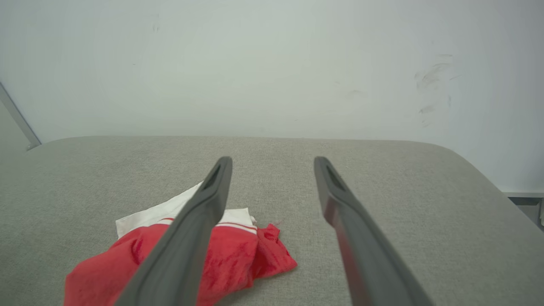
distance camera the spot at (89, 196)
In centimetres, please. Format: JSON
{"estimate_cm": 34.0}
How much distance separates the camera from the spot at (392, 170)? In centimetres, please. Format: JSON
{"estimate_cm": 37.4}
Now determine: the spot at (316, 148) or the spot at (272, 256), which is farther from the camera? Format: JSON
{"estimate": "spot at (316, 148)"}
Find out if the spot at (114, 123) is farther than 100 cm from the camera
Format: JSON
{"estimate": false}
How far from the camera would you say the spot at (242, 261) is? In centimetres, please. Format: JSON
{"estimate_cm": 18.6}
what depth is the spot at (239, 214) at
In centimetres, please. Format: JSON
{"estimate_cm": 24.8}
